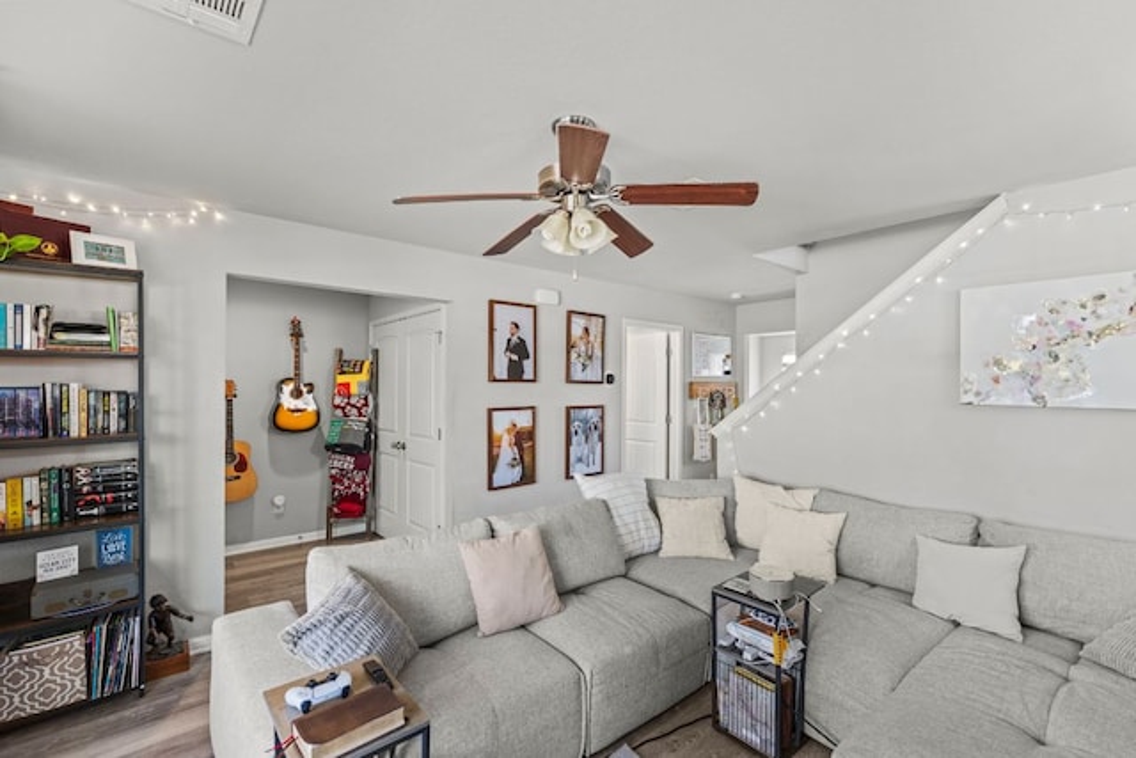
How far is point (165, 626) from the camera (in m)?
2.609
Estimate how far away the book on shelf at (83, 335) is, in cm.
233.6
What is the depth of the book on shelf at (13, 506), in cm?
219.7
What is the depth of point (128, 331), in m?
2.449
